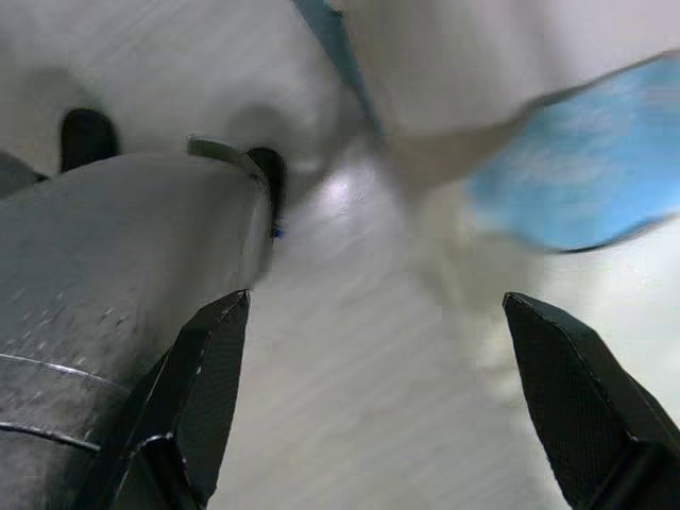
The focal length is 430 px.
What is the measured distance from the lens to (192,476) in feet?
0.236

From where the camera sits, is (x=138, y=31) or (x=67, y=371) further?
(x=138, y=31)

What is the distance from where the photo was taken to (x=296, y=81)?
20.83 inches

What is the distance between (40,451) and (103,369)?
17 millimetres

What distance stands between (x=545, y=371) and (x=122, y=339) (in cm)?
9.2

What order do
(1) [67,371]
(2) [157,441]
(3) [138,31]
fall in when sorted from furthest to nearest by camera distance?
(3) [138,31] → (1) [67,371] → (2) [157,441]

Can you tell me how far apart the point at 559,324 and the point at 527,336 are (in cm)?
1.3

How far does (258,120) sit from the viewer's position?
0.550m

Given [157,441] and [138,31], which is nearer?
[157,441]

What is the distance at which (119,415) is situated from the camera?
7.0cm

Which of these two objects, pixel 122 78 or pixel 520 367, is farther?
pixel 122 78

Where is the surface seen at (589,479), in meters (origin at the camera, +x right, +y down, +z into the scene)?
(0.044, 0.041, 0.076)

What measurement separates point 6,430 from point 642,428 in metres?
0.107

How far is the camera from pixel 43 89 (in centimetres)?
52.1

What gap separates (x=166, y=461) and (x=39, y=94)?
2.005ft

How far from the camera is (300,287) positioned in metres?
0.604

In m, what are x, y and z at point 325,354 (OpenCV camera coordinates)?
(-0.024, 0.156, 0.637)

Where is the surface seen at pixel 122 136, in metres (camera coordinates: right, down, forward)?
(-0.277, -0.143, 0.542)

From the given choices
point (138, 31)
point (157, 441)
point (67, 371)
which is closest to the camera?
point (157, 441)

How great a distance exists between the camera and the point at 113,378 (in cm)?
8.8

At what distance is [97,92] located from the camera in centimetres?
52.7

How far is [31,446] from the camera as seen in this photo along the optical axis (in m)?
0.077

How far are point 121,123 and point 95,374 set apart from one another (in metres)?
0.537
